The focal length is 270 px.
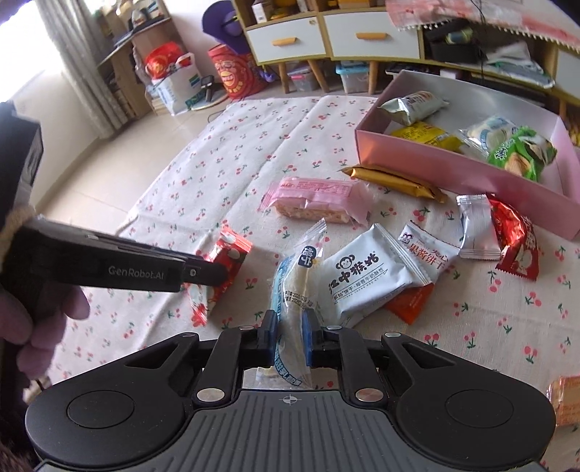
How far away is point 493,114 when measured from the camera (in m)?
0.261

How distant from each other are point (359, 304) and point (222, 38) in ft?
4.592

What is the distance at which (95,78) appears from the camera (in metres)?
1.443

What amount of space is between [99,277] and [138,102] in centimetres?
241.7

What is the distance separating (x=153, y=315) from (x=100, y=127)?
2.369 meters

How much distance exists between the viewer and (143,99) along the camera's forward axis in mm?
1762

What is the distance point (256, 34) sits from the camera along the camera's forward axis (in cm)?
91.8

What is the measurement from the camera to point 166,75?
1272 mm

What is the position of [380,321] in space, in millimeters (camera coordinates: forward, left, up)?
(173, -61, -48)

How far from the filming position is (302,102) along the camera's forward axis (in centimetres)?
39.3

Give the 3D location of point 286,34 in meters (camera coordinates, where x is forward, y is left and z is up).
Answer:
(0.875, 0.021, 0.909)

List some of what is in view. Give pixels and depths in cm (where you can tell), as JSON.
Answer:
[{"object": "pink box", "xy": [435, 170], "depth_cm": 21.3}, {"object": "clear-and-blue bread-stick packet", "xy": [300, 275]}, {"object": "white monkey-print packet", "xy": [366, 275], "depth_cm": 17.4}, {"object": "orange packet", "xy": [409, 301], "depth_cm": 16.7}, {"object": "red foil packet", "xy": [514, 239], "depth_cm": 15.5}]

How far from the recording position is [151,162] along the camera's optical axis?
1249mm

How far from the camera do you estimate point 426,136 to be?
235 millimetres

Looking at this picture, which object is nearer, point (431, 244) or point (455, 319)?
point (455, 319)

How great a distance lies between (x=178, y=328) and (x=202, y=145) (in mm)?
302

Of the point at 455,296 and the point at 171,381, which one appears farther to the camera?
the point at 455,296
